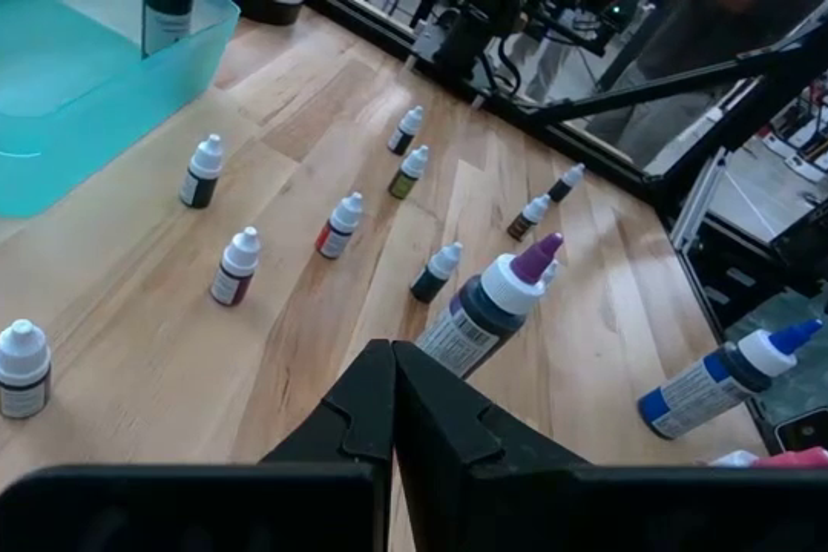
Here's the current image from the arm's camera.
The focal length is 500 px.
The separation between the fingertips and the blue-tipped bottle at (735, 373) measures 12.3 in.
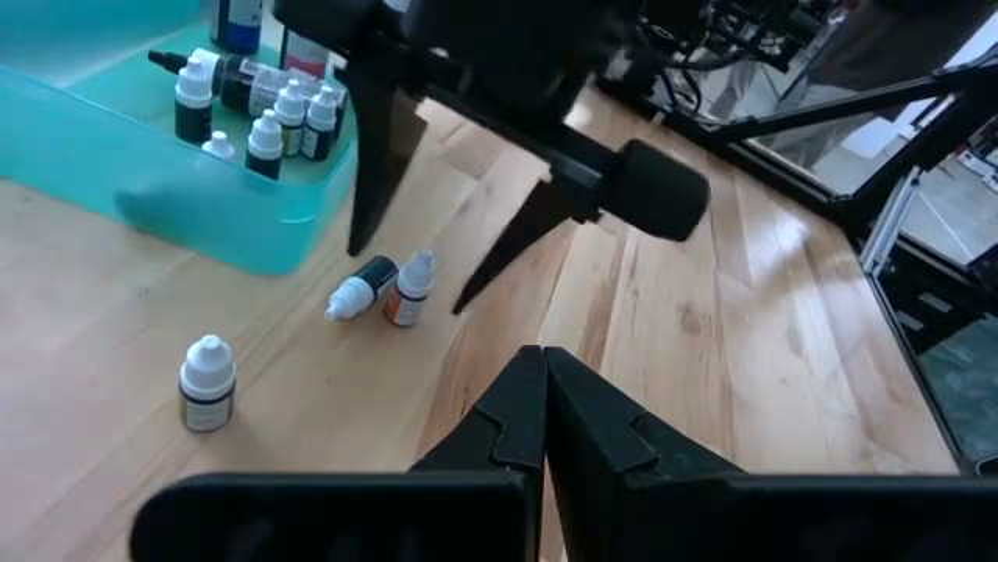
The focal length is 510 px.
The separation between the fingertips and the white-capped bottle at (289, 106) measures 11.2 in.
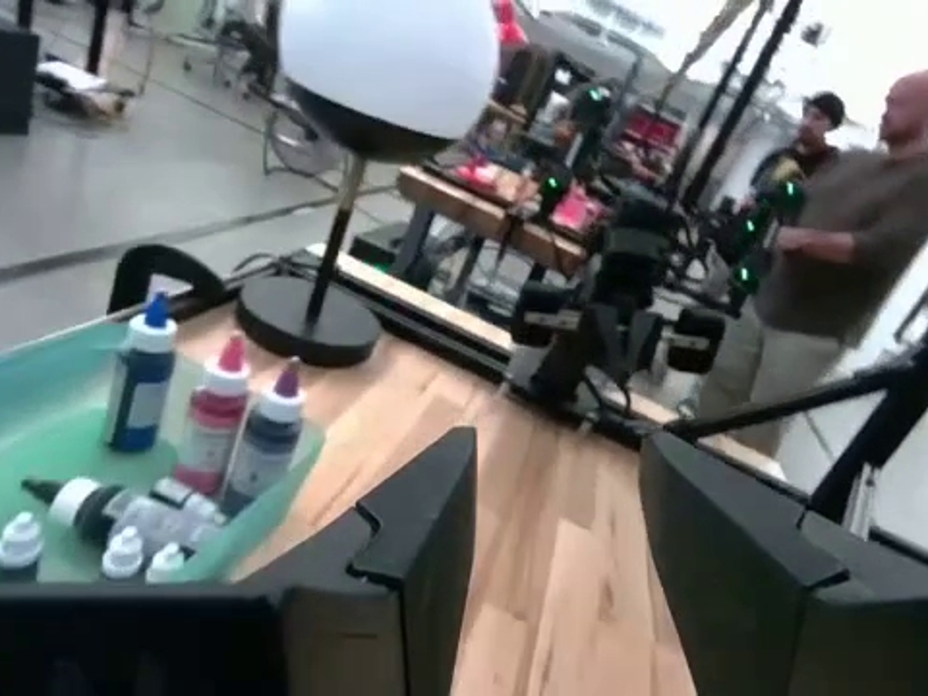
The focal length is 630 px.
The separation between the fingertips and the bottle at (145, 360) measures 15.5 in.
